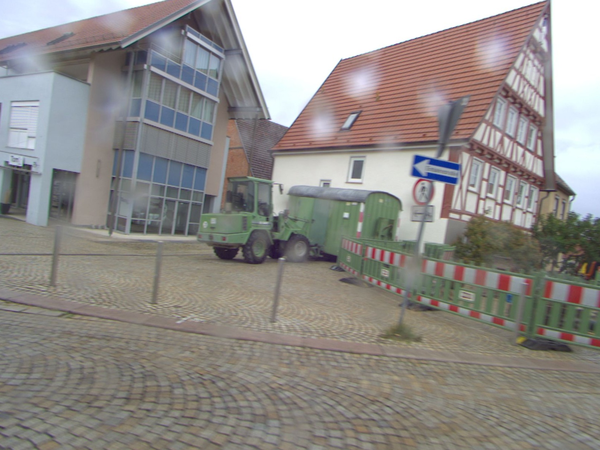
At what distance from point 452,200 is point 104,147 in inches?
725

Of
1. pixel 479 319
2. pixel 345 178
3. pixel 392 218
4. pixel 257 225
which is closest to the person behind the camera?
pixel 479 319

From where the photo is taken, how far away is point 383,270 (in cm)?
843

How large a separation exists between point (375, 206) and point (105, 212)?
53.4 ft

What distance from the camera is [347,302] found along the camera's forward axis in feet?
23.6

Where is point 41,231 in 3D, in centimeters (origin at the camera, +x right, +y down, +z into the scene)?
(-1073, 29, 1571)

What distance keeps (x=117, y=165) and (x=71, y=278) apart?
53.9ft

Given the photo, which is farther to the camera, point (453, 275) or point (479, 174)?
point (479, 174)

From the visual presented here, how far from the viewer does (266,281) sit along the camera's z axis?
854 cm

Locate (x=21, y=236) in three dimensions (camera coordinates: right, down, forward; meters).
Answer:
(-9.81, 0.41, 13.38)

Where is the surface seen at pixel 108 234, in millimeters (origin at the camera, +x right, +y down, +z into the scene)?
(-10171, 526, 20007)

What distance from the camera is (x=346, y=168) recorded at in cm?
1800

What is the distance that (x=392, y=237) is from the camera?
521 inches

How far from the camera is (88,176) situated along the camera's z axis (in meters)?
20.6

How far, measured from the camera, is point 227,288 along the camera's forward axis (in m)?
7.30

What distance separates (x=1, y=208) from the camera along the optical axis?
70.2 feet

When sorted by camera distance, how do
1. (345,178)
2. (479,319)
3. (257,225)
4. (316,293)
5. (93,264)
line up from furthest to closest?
(345,178) > (257,225) > (93,264) > (316,293) > (479,319)

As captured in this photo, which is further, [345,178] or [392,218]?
[345,178]

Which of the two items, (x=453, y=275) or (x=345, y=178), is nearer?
(x=453, y=275)

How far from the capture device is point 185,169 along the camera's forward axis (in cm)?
2328

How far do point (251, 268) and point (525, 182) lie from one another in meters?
14.9

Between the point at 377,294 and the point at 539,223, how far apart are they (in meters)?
15.5

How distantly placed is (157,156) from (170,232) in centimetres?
637
